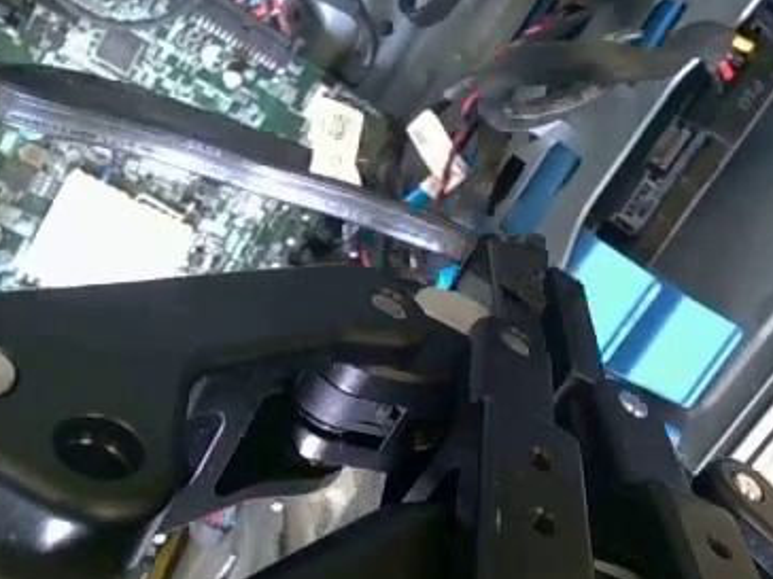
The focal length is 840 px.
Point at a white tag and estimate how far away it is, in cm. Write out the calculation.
Location: (332, 121)
Opposite edges: (307, 135), (359, 139)
Apparent size = √((359 - 307)² + (139 - 135)²) = 52 px
True size ≈ 1.9 cm
Distance = focal length · true size / apparent size = 840 · 1.9 / 52 = 30.7 cm
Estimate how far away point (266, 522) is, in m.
0.282
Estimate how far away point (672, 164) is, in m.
0.196
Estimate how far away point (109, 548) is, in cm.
6.6
